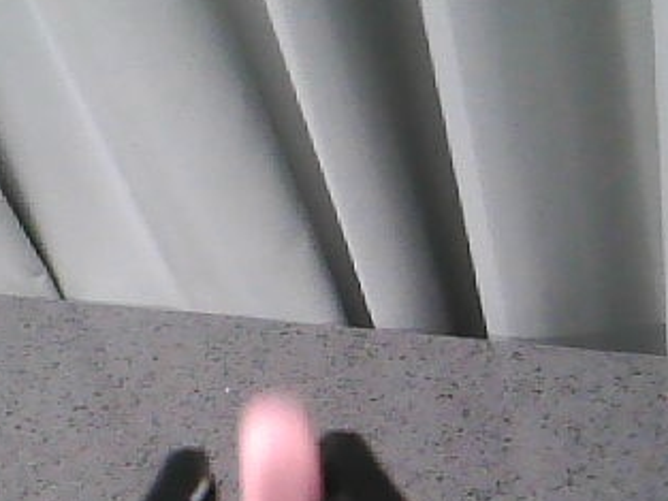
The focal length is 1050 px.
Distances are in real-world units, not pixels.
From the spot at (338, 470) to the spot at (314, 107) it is 393mm.
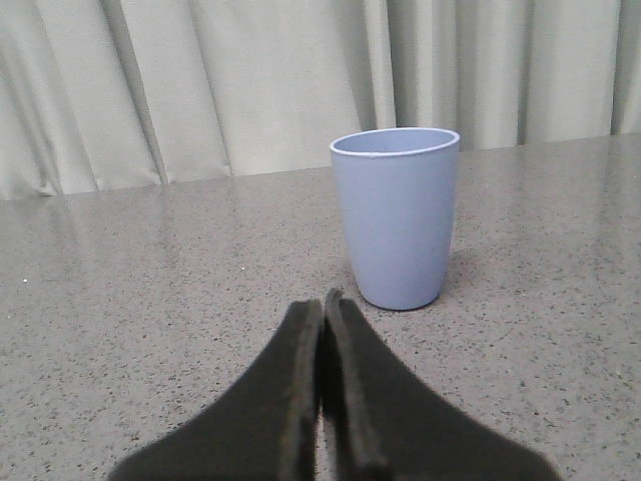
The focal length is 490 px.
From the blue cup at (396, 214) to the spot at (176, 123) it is 455mm.
